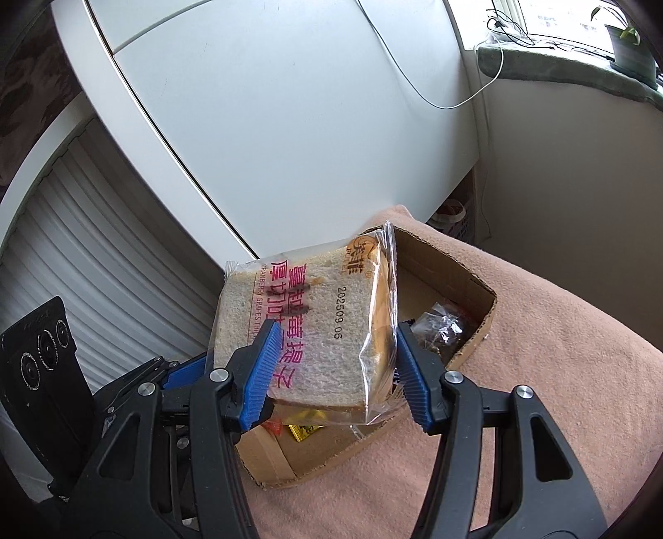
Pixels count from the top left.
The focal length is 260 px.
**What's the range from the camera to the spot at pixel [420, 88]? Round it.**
37 centimetres

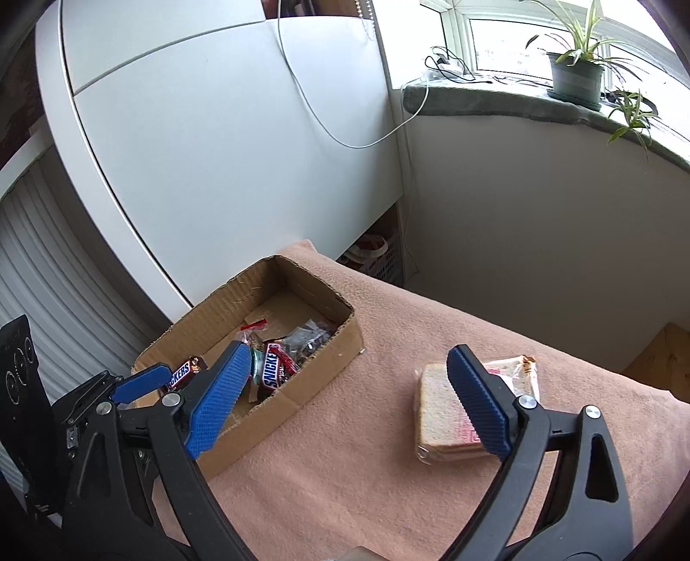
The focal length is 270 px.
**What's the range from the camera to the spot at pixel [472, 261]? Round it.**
74 centimetres

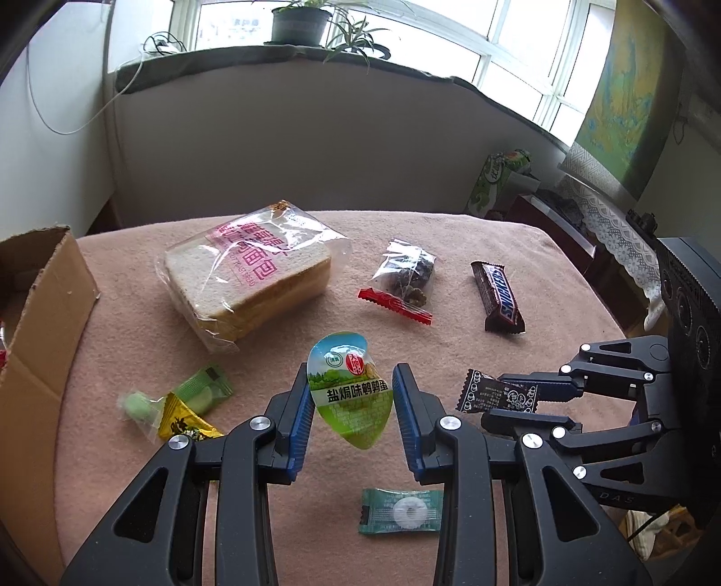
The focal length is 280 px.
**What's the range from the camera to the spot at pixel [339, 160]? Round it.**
65 centimetres

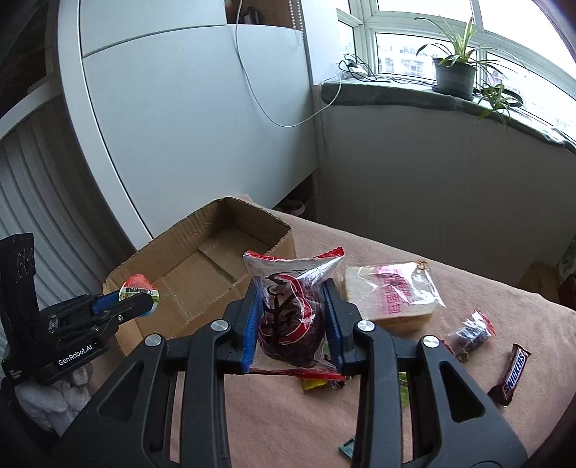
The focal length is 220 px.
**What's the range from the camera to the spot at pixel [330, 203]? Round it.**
89 centimetres

